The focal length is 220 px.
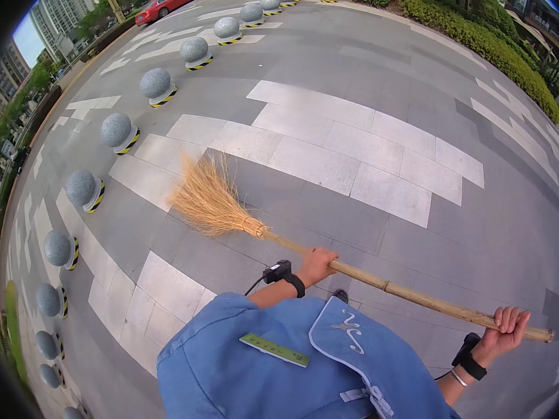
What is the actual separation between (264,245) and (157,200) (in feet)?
3.146

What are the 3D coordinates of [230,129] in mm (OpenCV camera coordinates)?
(-416, -664, 1689)

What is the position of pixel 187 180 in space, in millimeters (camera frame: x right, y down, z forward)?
(-662, -208, 1436)

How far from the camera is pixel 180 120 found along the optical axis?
1.947 m

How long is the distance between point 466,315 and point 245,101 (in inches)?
83.39

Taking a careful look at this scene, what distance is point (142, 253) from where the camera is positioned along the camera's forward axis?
139.3 centimetres

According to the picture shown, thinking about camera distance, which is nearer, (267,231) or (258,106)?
(267,231)

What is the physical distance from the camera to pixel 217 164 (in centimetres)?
146.1

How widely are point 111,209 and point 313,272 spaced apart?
1994mm

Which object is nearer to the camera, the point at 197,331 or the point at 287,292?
the point at 197,331

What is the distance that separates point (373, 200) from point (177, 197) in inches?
52.70

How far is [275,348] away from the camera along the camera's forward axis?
0.587ft

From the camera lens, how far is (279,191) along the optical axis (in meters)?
1.445

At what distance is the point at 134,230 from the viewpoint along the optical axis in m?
1.471

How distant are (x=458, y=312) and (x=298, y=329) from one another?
287mm

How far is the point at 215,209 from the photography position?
1.073 metres

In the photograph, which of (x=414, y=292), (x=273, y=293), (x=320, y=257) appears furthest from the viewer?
(x=320, y=257)

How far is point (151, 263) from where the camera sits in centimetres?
135.2

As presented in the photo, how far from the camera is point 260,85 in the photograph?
191.3 centimetres

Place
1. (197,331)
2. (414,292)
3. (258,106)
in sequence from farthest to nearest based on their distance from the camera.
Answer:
(258,106)
(414,292)
(197,331)

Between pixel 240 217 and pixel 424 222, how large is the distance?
4.144 feet

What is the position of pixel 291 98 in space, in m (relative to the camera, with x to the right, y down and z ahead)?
(0.094, -1.023, 1.795)

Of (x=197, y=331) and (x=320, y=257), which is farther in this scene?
(x=320, y=257)
